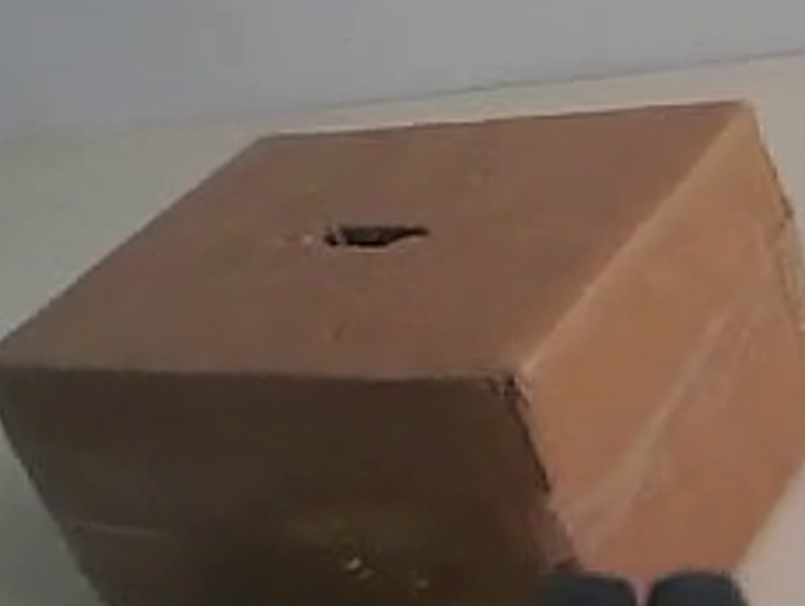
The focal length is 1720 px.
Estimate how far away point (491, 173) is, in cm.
49.8
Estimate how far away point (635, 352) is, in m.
0.435
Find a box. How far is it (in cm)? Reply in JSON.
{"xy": [407, 369], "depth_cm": 41.1}
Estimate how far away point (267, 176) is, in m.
0.552
